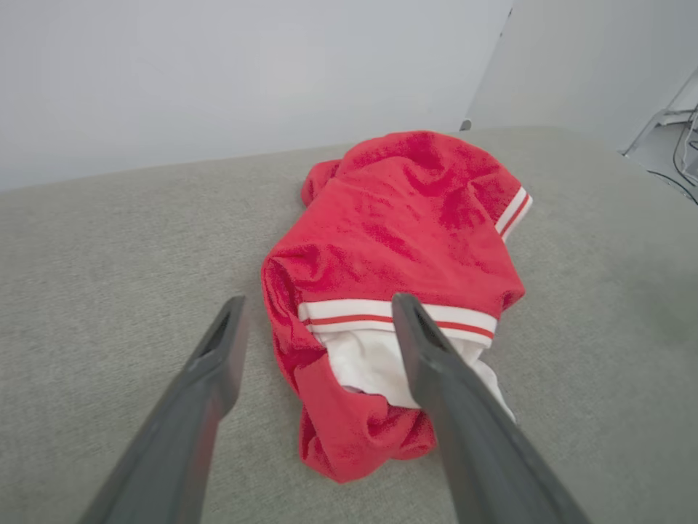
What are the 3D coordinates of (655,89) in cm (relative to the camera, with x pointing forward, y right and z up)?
(112.4, 96.2, 54.2)

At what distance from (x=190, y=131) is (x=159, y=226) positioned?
25.0 cm

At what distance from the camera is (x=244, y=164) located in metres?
0.37

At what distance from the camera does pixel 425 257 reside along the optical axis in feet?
0.77

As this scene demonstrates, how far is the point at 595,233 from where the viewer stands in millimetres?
387

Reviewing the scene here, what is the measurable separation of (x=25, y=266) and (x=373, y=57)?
0.53 meters

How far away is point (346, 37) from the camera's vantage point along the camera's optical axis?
0.51 meters

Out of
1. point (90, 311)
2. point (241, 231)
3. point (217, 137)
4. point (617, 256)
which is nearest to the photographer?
point (90, 311)

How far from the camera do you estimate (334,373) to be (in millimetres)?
190

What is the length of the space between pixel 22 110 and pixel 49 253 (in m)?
0.23

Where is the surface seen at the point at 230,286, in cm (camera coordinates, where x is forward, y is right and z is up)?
(26.0, -8.8, -1.8)

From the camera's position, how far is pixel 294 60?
49.1 centimetres

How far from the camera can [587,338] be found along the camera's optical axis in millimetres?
299

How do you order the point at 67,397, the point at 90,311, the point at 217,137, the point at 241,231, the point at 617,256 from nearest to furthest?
1. the point at 67,397
2. the point at 90,311
3. the point at 241,231
4. the point at 617,256
5. the point at 217,137

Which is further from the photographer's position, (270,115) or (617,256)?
(270,115)

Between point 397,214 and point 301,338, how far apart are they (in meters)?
0.11

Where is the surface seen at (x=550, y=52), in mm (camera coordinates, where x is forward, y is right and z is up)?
(800, 451, 470)

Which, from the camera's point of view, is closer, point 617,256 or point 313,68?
point 617,256

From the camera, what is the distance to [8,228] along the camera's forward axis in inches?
10.66

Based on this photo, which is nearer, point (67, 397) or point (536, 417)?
point (67, 397)

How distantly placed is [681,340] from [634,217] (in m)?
0.17

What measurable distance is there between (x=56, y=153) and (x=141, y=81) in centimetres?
13.9

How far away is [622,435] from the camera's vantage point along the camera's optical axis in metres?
0.26
